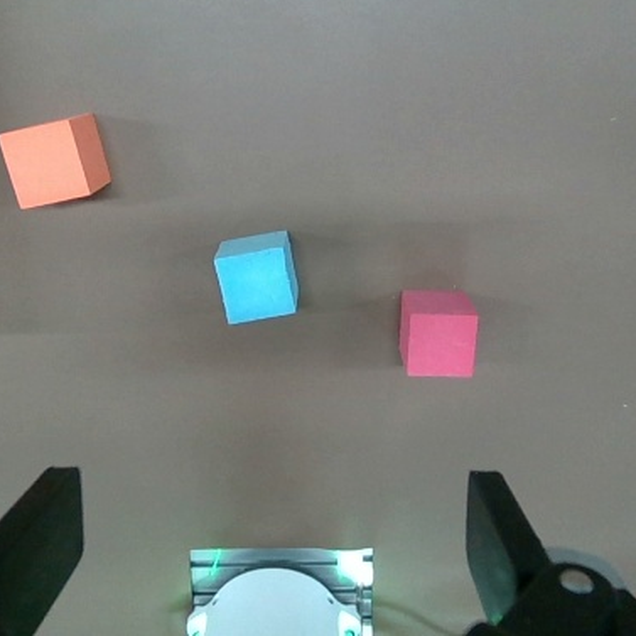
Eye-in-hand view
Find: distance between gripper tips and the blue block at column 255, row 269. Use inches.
My estimate: 15.1 in.
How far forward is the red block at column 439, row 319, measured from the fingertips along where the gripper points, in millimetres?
Roughly 392 mm ahead of the tips.
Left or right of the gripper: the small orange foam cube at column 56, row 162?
Left!
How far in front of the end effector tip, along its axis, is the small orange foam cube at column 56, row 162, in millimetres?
The small orange foam cube at column 56, row 162: 364 mm.
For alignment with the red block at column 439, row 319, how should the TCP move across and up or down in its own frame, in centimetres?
Shift 11.2 cm to the right and 4.2 cm down.
